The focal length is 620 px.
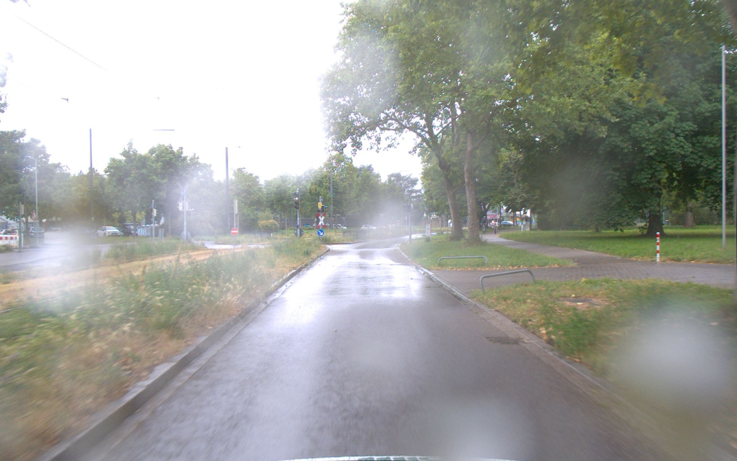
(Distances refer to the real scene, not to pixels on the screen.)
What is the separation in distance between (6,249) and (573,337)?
142 ft

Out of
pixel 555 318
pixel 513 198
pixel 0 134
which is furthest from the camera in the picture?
pixel 513 198

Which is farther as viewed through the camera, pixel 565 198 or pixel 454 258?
pixel 565 198

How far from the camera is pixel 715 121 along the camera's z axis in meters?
33.1

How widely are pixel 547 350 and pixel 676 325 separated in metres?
1.82

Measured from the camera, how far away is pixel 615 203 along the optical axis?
33729mm

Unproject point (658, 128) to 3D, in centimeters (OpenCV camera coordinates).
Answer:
(1438, -474, 3142)

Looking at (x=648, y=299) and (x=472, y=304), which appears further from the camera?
(x=472, y=304)

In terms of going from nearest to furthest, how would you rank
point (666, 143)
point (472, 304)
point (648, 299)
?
point (648, 299) < point (472, 304) < point (666, 143)

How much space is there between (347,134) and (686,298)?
103ft

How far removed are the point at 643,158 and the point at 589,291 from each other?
74.0 feet

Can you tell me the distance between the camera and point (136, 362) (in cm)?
628

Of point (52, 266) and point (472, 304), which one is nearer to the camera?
point (472, 304)

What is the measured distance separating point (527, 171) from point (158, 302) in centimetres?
3644

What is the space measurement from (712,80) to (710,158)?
23.5 ft

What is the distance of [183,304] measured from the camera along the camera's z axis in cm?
831

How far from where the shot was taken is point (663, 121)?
30982 millimetres

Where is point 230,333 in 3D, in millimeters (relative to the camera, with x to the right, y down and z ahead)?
(-2052, 1455, 8852)

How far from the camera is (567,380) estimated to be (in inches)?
252

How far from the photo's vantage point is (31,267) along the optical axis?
20590mm

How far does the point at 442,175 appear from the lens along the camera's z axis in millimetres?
40602

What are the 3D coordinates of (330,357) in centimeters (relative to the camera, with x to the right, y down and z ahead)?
(-52, 145, 727)

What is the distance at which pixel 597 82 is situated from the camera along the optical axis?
2435 centimetres
